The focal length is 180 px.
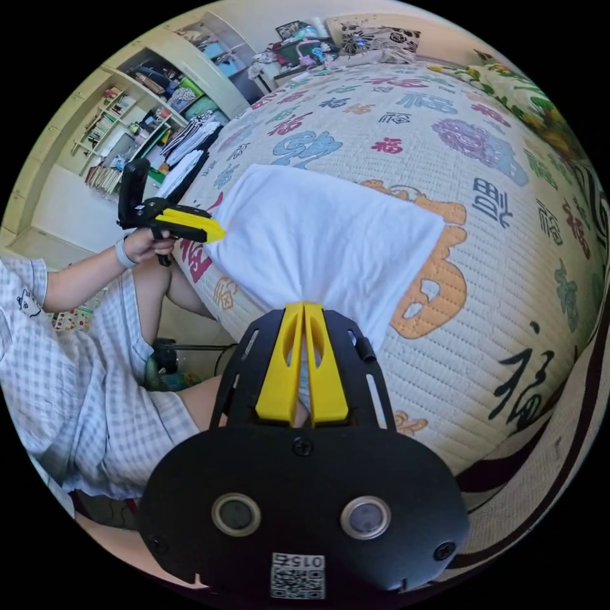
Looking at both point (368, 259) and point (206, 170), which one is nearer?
point (368, 259)

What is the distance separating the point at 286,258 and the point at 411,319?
139 millimetres

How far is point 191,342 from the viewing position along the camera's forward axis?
103.1cm

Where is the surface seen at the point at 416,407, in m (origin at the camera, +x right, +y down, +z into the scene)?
(0.095, 0.083, 0.120)

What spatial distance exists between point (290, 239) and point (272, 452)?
195 millimetres

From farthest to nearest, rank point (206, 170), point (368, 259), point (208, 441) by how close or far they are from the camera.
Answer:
point (206, 170) → point (368, 259) → point (208, 441)

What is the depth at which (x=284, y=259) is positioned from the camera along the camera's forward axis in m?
0.19

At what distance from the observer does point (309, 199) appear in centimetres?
19.3

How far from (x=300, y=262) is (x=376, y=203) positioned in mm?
107

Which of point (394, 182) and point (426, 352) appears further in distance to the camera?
point (394, 182)

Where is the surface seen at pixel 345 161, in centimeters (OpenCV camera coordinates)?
(5.9, -20.9, 19.8)

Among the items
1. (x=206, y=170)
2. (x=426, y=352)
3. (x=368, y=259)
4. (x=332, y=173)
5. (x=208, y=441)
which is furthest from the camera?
(x=206, y=170)

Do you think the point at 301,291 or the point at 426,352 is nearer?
the point at 426,352

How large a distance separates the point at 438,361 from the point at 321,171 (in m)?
0.27

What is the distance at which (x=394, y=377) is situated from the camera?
0.13 metres

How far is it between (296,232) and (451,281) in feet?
0.55

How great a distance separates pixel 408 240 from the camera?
0.14m

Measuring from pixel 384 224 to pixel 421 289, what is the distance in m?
0.07

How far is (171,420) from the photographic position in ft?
0.48

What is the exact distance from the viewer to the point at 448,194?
0.444ft

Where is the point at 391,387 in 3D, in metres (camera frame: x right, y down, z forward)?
(0.073, 0.065, 0.132)

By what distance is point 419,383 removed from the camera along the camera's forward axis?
0.12 metres

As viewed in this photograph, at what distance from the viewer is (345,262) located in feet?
0.54
